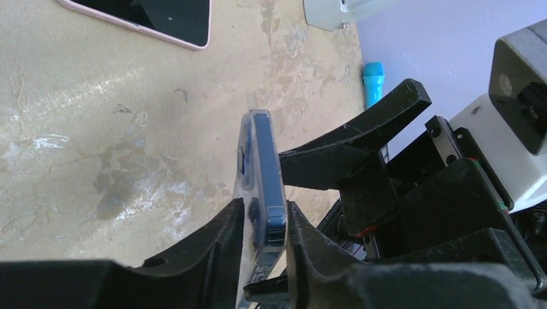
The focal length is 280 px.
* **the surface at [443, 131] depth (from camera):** 15.1 cm
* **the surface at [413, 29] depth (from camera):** 58.8 cm
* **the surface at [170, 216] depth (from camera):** 32.7 cm
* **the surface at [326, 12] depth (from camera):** 47.6 cm
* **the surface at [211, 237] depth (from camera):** 9.2 cm
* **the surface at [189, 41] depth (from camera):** 32.4 cm
